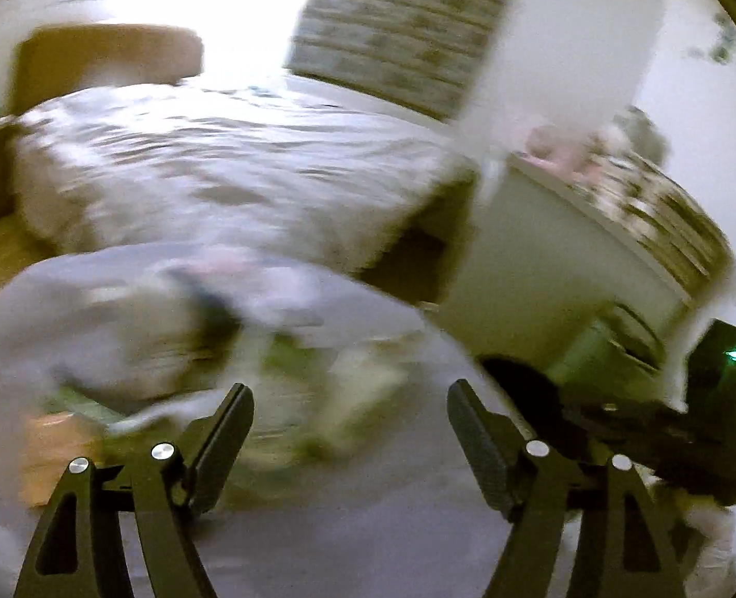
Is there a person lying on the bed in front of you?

No, nobody is lying on the bed.

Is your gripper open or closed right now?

It's open.

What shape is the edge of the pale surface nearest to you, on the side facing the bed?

Its edge is rounded, curving in an arc.

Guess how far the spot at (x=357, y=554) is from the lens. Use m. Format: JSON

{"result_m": 0.143}

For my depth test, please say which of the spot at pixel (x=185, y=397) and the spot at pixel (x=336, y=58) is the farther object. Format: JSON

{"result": "spot at pixel (x=336, y=58)"}

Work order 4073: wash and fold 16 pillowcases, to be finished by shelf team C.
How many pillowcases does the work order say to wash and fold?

The work order says to wash and fold 16 pillowcases.

